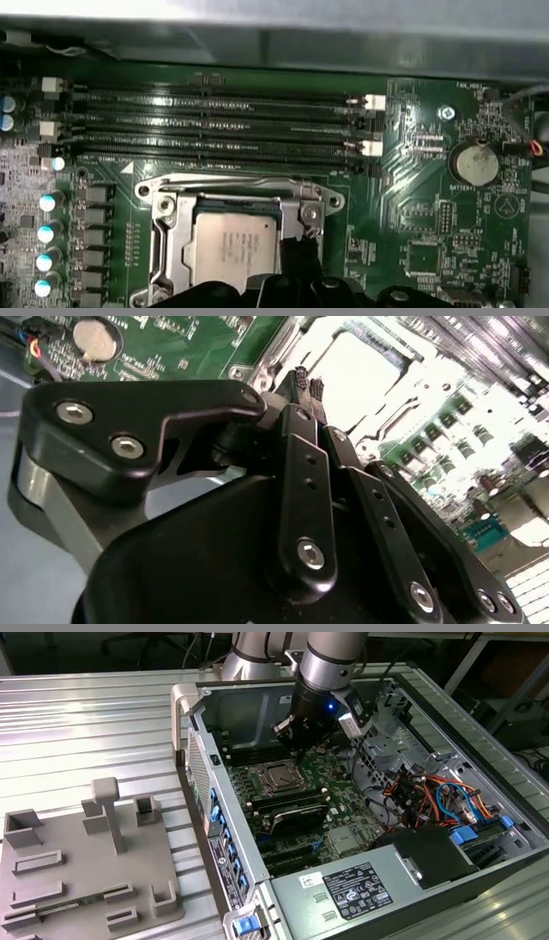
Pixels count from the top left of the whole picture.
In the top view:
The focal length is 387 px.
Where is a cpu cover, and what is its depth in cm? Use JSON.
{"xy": [169, 235], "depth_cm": 18.5}
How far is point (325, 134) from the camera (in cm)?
18.6
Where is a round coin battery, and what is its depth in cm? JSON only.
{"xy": [475, 163], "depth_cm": 18.2}
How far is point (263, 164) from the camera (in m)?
0.188
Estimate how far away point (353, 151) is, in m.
0.183
